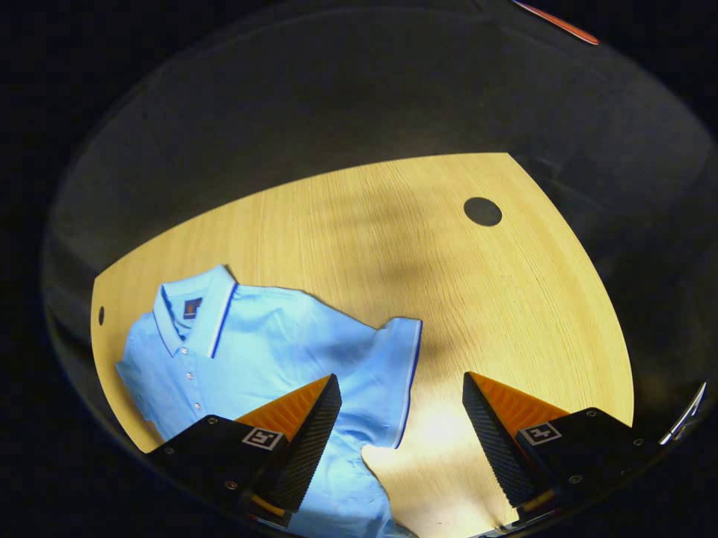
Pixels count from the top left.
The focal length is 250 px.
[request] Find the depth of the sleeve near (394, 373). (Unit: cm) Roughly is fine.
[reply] Depth: 20 cm.
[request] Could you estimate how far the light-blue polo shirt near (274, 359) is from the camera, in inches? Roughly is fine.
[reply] Somewhere near 9 in.
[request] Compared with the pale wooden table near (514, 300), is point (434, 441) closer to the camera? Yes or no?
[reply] Yes
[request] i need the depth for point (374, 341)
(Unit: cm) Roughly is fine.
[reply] Roughly 22 cm.
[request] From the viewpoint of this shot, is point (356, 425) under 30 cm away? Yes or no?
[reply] Yes
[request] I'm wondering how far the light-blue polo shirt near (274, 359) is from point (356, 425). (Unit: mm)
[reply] 112 mm
